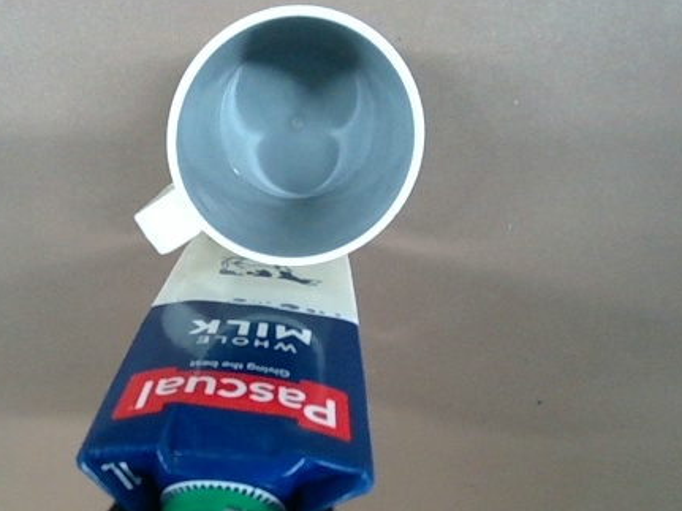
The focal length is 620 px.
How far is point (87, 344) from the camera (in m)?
0.33
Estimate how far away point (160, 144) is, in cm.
29.2
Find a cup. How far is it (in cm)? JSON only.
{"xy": [296, 119], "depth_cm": 28.0}
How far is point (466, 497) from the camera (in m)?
0.35
